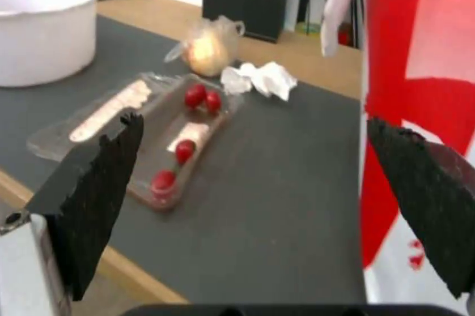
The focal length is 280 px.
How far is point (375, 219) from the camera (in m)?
0.214
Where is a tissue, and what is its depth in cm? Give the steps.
Position in the image: (271, 80)
Edges: (221, 74), (296, 83)
Span in pixels = √((296 - 221)² + (83 - 74)²) = 76 px
Physical span ≈ 13.5 cm
Distance from the camera = focal length · physical span / span in pixels = 280 · 13.5 / 76 = 49.7 cm
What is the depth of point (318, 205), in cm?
30.7
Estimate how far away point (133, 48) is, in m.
0.573
